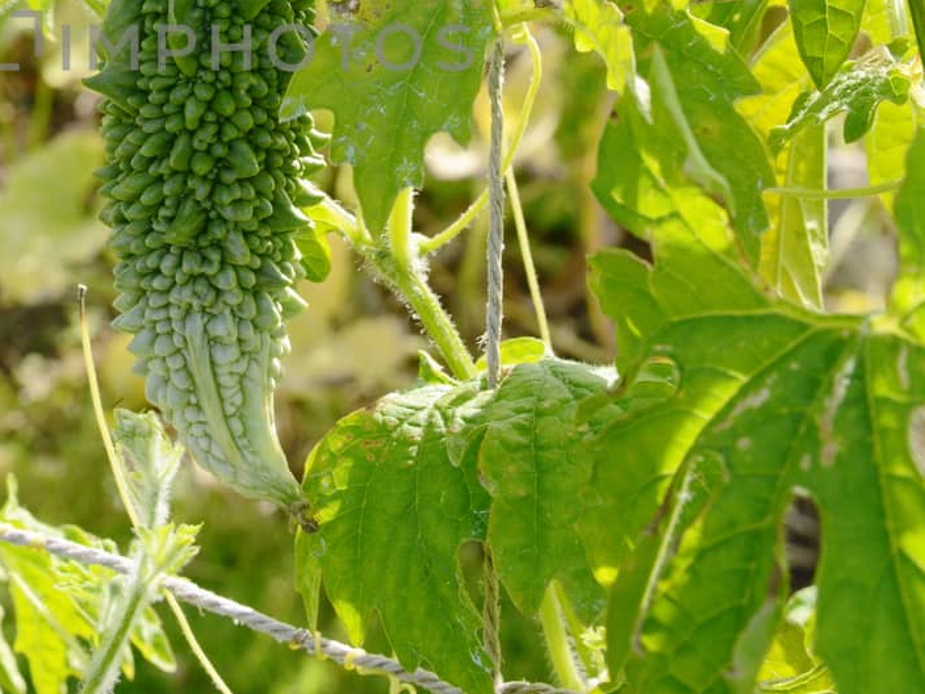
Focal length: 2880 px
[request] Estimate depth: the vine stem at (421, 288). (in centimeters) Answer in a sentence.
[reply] The range from the camera to the vine stem at (421, 288) is 61.6 centimeters.
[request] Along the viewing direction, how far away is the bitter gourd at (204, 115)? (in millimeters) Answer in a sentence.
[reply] Seen from the camera, the bitter gourd at (204, 115) lies at a depth of 573 millimeters.
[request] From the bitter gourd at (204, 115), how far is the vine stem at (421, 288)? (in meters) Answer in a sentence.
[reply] The distance from the bitter gourd at (204, 115) to the vine stem at (421, 288) is 0.074 meters.
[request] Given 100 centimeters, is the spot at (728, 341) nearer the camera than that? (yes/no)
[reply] Yes
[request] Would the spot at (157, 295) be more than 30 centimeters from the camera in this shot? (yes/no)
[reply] Yes
